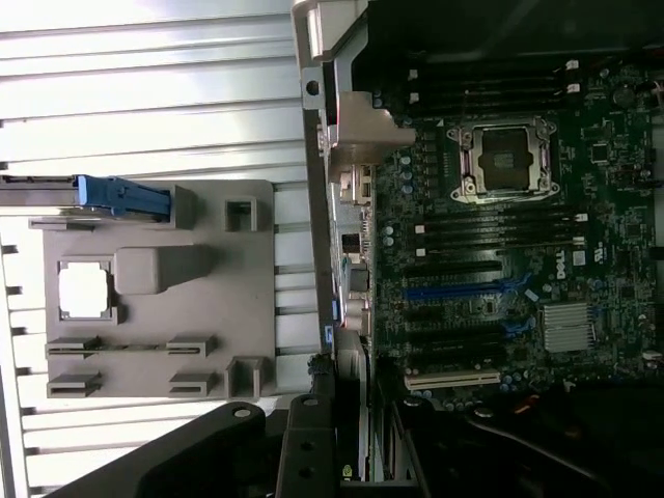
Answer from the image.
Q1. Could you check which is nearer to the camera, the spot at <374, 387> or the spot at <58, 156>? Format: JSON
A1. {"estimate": "spot at <374, 387>"}

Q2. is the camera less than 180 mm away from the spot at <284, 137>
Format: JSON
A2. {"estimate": false}

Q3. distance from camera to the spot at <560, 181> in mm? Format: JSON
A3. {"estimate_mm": 376}

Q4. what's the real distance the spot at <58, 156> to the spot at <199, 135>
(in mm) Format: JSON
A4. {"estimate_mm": 138}

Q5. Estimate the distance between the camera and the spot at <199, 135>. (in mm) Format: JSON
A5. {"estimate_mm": 388}

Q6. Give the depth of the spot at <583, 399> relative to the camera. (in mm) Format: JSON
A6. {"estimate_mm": 354}

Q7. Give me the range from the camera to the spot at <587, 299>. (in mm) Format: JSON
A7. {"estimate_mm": 382}

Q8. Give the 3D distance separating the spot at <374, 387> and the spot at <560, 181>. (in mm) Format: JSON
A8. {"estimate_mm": 330}

